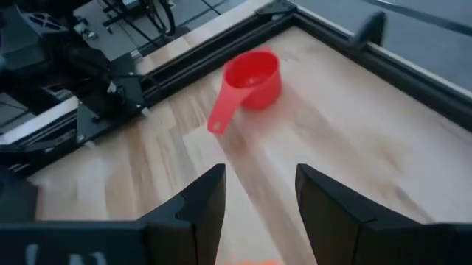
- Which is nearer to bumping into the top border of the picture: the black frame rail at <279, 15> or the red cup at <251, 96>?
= the black frame rail
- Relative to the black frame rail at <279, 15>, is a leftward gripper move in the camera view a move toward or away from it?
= away from
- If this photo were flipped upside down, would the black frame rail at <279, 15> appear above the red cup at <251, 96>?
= no
